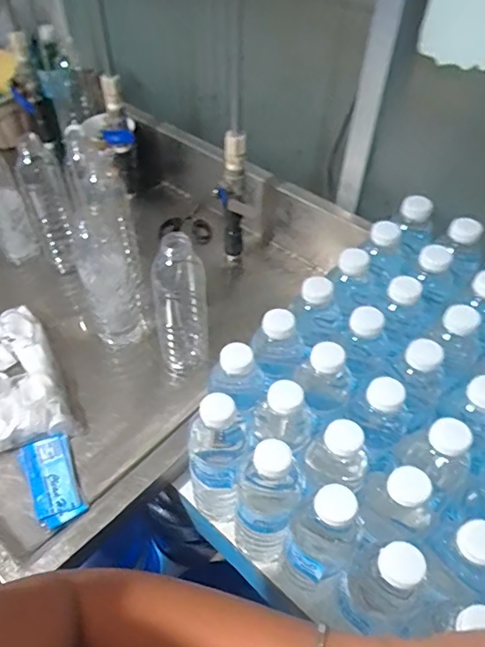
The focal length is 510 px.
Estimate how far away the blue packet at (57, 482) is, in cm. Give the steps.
Edges: (39, 439), (66, 524)
Actual size ≈ 10.4 cm
Size in pixels = √((66 − 39)² + (524 − 439)²) = 89 px
Distance = focal length × actual size ÷ size in pixels = 510 × 10.4 ÷ 89 = 59.6 cm
